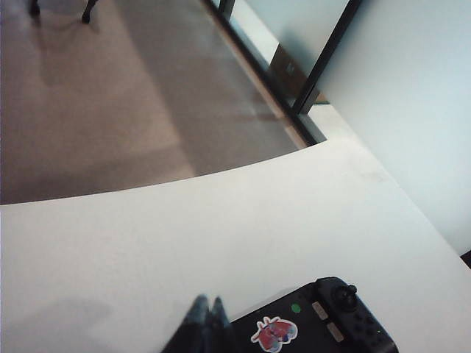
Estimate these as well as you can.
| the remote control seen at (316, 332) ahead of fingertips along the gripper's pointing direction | 17 cm. |
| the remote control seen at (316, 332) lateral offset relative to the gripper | Right by 9 cm. |
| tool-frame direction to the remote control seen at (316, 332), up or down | Down. |
